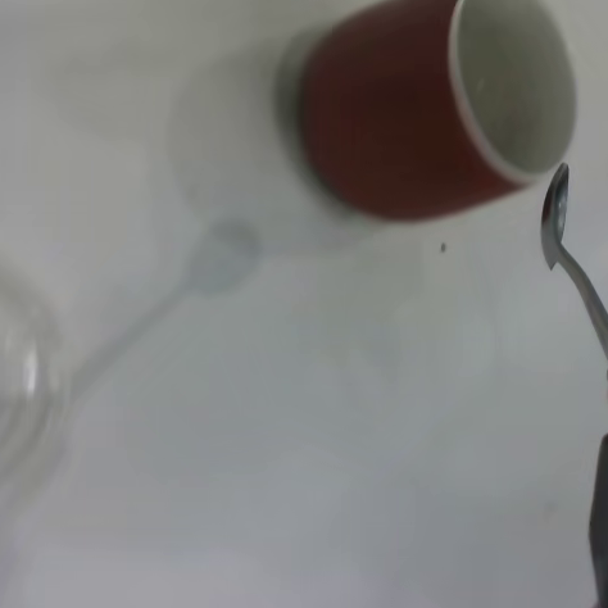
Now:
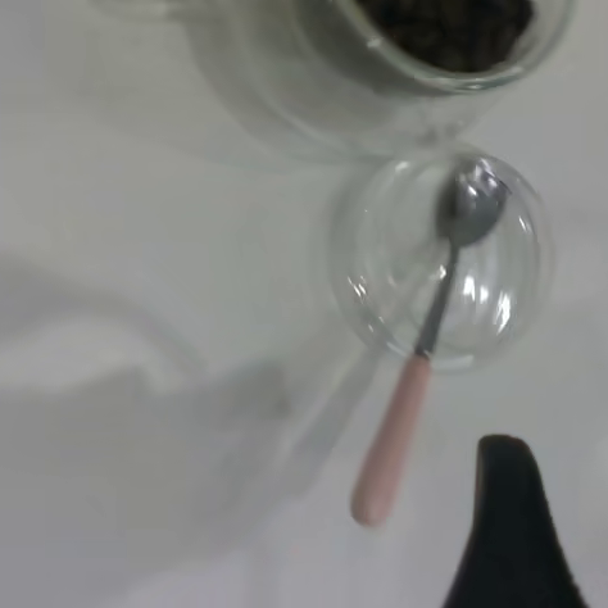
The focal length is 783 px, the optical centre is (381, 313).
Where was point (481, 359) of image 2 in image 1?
[50, 464]
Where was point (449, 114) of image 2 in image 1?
out of view
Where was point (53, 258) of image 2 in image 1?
out of view
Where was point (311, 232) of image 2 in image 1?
out of view
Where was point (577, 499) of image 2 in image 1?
[220, 559]
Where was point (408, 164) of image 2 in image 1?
out of view
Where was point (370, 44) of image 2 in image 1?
out of view
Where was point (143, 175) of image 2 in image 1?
out of view
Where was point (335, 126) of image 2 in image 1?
out of view
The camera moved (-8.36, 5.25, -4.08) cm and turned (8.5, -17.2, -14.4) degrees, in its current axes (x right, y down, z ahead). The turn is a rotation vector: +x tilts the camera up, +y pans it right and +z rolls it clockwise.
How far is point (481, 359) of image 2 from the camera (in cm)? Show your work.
Match in image 1: (50, 464)
Lens distortion: small
With the camera's turn undone = (50, 464) rotated by (-8.5, 17.2, 14.4) degrees = (256, 515)
Disparity in x = 256 - 481 = -225 px
Pixels from centre = 256 - 381 = -125 px
Depth = (focal length · move right - pixels from centre · move ahead) / disparity = (783 · (-8.36) - (-125) · (-4.08)) / (-225) = (-6545.88 - 510) / (-225) = -7055.88 / (-225) = 31.4 cm
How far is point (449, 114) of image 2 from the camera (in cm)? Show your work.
Match in image 1: out of view, so can't triangulate
Depth by eye ≈ 31.5 cm
